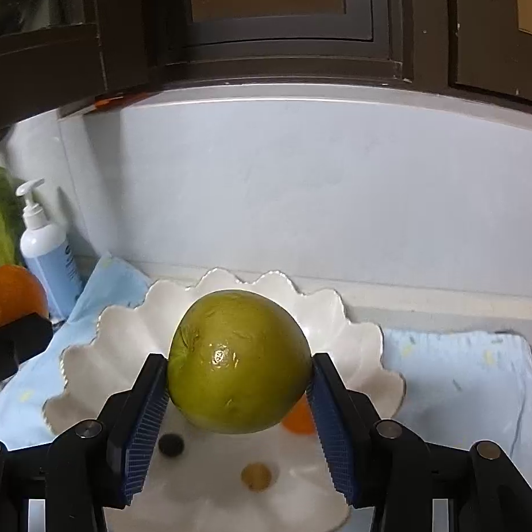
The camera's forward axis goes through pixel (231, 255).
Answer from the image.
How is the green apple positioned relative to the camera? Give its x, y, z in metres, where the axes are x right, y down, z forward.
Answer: (0.000, 0.026, 0.094)
